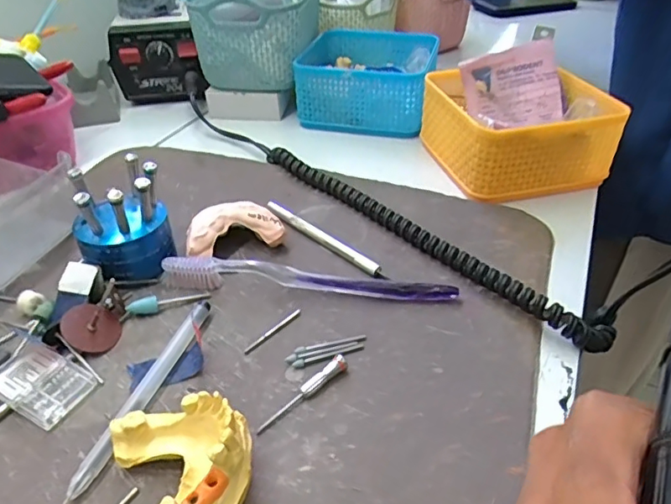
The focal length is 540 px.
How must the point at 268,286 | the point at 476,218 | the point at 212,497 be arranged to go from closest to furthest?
the point at 212,497
the point at 268,286
the point at 476,218

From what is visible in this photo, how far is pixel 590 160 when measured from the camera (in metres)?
0.440

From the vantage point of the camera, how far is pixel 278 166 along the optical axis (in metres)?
0.474

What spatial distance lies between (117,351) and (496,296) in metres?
0.230

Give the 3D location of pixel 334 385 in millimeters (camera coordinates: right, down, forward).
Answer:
(-1, 71, 289)

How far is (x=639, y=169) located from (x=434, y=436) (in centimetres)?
45.8

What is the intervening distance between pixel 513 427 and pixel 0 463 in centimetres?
24.7

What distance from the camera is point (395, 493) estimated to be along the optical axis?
0.795 ft

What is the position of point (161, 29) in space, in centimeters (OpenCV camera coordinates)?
(-17.9, -22.8, 55.7)

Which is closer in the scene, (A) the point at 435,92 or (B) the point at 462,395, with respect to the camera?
(B) the point at 462,395

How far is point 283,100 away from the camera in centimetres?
55.4

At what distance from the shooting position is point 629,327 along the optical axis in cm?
83.9

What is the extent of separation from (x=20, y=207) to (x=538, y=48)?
0.417 metres

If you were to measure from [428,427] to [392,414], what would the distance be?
0.062 feet

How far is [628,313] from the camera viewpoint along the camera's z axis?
0.822 metres

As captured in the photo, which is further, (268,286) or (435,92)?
(435,92)

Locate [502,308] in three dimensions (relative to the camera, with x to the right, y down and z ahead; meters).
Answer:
(0.103, 0.035, 0.334)

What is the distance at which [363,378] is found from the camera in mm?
294

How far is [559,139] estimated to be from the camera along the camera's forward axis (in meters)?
0.413

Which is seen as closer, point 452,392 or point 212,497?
point 212,497

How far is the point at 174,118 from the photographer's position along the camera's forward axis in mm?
576

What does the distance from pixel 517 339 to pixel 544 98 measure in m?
0.264

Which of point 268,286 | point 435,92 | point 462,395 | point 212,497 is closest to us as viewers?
point 212,497
